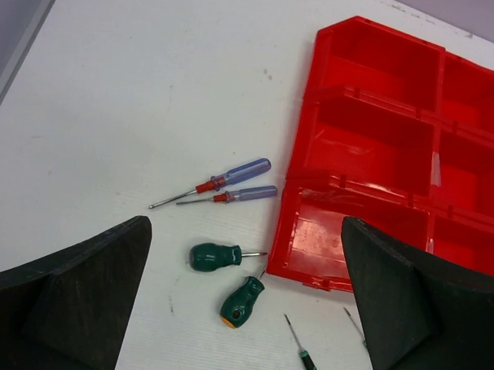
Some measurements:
Along the approach vector, what's the offset from the TCP to the round green knob-handled screwdriver at 237,306? Answer in mm.
Looks like 38 mm.

Is the round green knob-handled screwdriver at 237,306 found on the right side of the jaws from the camera's view?
No.

Which way is the slim screwdriver at 268,191 from the fingertips, left or right, and how far? Answer in mm.
From here, 20 mm right.

How far forward must the end effector still travel before its fingertips draw even with the slim screwdriver at 268,191? Answer in mm.
Approximately 175 mm.

